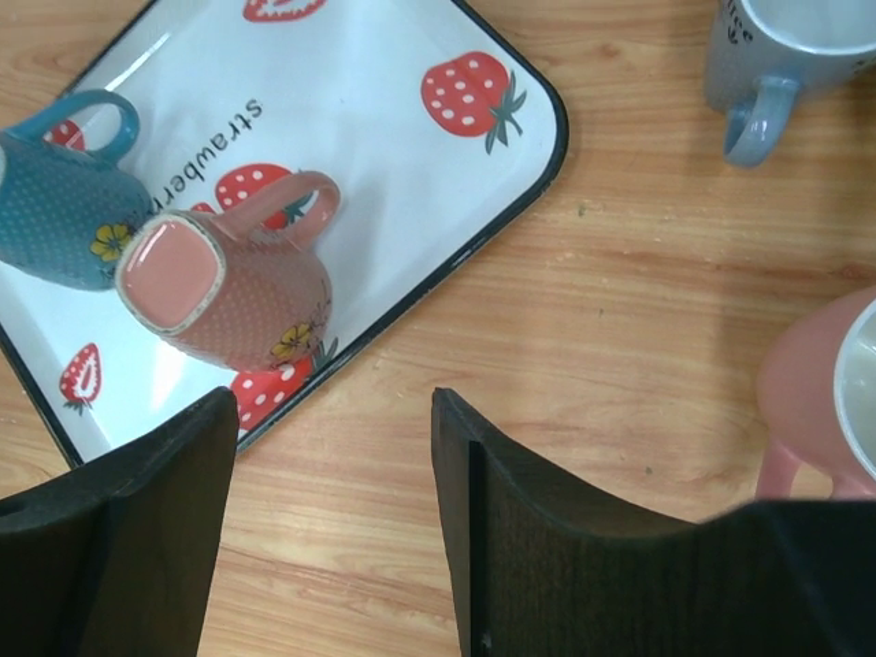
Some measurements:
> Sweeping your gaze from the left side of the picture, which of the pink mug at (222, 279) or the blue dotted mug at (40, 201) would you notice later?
the pink mug
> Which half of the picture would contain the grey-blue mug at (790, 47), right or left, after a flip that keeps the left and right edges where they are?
right
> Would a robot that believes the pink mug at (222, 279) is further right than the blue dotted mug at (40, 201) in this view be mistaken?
no
